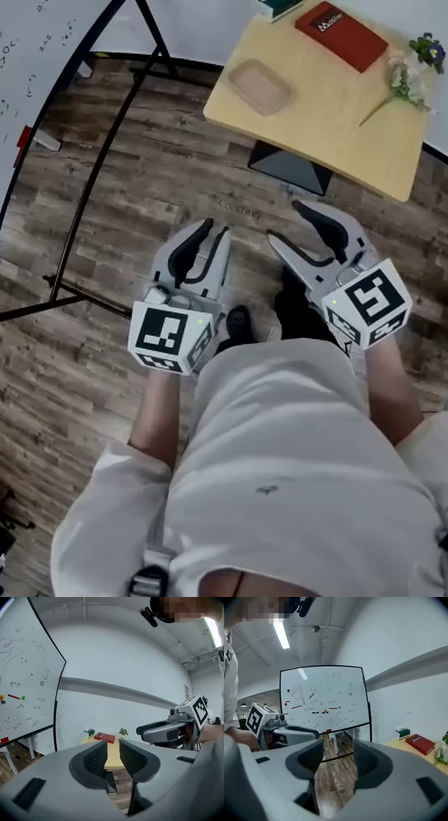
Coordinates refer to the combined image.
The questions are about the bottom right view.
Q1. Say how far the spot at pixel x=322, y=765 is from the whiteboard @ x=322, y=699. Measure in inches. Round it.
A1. Estimated: 51 in.

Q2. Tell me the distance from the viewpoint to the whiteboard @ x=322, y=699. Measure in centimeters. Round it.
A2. About 78 cm from the camera.

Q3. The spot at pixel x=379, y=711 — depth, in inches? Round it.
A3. Depth: 36 in.

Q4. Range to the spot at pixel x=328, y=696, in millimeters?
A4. Close to 794 mm.

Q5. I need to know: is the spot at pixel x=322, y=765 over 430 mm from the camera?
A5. Yes.

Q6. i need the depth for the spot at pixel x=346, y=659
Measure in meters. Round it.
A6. 1.31 m or so.

